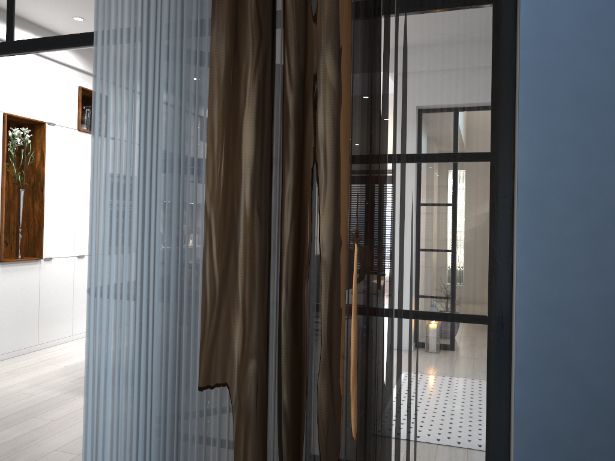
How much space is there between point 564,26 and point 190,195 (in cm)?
133

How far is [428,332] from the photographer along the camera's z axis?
1.73 meters

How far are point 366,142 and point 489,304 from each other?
638 millimetres

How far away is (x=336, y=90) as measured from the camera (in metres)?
1.53

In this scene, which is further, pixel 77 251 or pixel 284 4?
pixel 77 251

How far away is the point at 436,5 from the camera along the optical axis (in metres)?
1.73

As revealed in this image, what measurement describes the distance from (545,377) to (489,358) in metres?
0.23

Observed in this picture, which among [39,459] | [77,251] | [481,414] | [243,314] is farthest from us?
[77,251]

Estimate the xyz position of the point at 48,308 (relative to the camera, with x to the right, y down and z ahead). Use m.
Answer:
(-2.76, 0.98, 5.68)

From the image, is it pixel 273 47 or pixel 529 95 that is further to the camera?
pixel 529 95

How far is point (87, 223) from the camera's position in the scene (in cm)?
623

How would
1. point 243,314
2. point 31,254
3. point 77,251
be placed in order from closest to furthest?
1. point 243,314
2. point 31,254
3. point 77,251

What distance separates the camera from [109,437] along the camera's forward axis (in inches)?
70.5

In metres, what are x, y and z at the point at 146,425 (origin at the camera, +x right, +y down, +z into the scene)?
(-0.52, 0.68, 1.74)

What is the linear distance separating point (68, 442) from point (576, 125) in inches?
130

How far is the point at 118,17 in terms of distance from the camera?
5.93ft

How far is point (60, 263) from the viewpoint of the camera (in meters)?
5.83

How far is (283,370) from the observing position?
1.55 metres

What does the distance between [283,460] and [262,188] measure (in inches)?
31.2

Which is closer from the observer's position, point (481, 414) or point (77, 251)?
point (481, 414)

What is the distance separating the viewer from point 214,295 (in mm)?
1512

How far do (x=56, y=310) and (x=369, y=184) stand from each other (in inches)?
207

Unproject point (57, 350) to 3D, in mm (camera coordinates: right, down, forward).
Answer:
(-2622, 1402, 5581)
